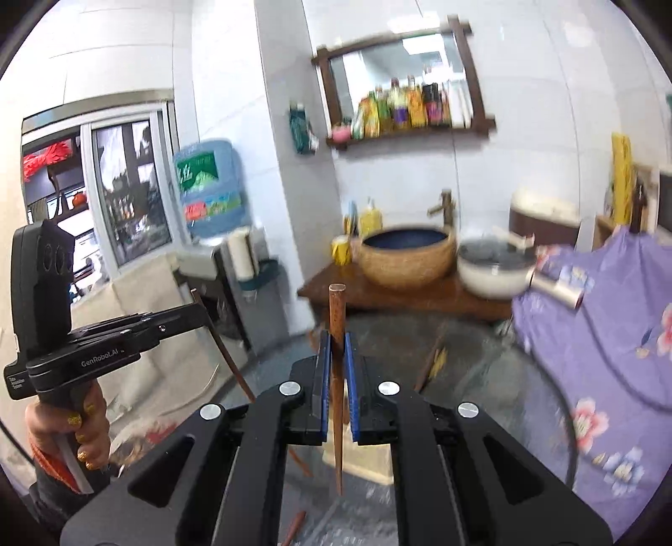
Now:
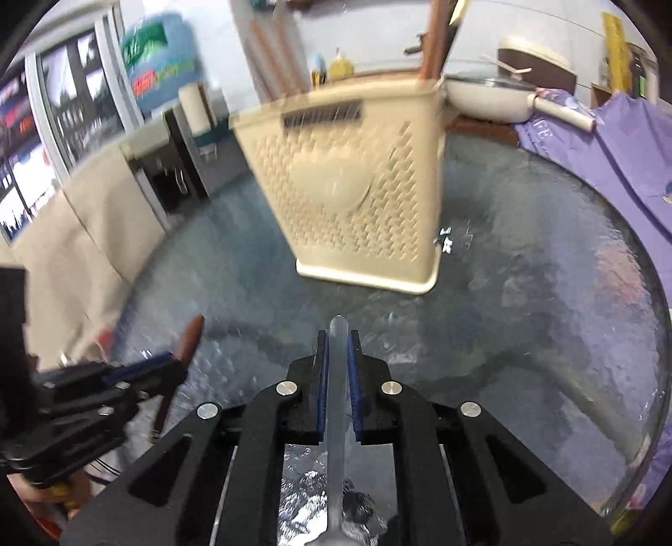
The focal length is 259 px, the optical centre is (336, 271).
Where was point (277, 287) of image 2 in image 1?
[310, 465]
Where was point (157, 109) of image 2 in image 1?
[205, 240]
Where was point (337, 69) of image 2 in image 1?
[367, 220]
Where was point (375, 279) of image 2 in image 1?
[365, 473]
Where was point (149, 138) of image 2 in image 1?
[197, 266]
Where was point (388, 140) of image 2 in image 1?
[373, 448]
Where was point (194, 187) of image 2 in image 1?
[234, 321]
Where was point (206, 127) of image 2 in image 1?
[250, 276]
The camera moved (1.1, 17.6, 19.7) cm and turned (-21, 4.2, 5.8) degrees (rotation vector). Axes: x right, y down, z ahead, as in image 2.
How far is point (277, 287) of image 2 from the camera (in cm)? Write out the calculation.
Same point in image 1: (310, 465)
Lens distortion: too large to triangulate
Depth by eye ≈ 25.1 cm
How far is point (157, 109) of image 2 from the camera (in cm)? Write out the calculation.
Same point in image 1: (205, 240)
Lens distortion: too large to triangulate
Depth by eye ≈ 63.3 cm
